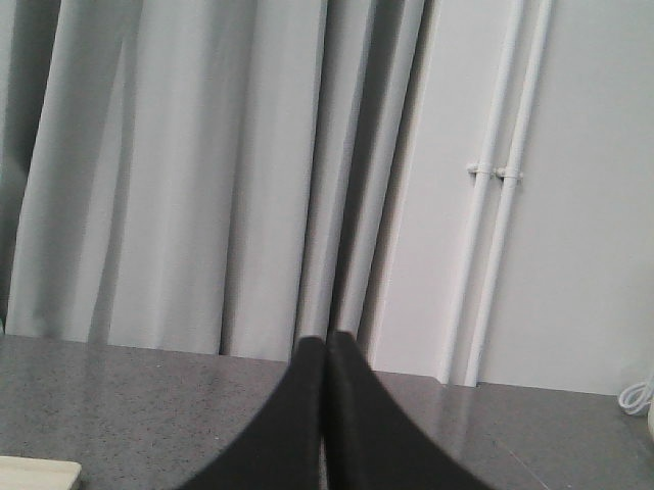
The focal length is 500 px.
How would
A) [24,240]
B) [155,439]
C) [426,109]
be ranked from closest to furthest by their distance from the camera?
1. [155,439]
2. [24,240]
3. [426,109]

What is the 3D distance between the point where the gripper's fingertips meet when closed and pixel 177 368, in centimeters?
62.1

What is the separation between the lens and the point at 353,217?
80.2 cm

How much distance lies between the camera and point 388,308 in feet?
2.654

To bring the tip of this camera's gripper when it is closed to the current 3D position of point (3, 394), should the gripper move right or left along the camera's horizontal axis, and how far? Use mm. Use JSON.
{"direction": "left", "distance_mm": 345}

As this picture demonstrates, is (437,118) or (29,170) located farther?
(437,118)

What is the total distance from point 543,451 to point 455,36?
60.3 cm

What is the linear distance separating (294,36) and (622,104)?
55.4 centimetres

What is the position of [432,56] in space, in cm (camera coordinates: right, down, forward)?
(15.9, -27.5, 78.0)

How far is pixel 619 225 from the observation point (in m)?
0.865

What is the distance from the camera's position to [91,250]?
731 mm

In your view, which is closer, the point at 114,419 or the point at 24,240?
the point at 114,419

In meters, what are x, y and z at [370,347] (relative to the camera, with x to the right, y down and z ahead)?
(0.065, 0.186, 0.817)

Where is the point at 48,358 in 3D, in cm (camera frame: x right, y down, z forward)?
(-35.9, 15.9, 64.3)

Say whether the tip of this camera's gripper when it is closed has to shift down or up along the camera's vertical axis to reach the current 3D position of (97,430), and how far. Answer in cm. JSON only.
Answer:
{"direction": "down", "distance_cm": 16.1}

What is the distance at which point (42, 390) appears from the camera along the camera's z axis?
1.826ft

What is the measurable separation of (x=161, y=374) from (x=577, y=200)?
70.5 cm

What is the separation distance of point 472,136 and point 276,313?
0.419m

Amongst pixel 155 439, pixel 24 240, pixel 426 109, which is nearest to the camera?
pixel 155 439

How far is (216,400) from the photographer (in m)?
0.607

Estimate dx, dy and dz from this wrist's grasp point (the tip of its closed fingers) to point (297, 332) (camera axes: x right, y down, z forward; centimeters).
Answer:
(-5.2, 12.4, 67.2)

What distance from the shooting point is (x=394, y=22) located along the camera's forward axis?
772mm

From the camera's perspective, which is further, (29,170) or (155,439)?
(29,170)

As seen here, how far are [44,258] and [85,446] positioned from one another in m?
0.333

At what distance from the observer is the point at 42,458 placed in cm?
43.2

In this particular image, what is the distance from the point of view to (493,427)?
0.669 meters
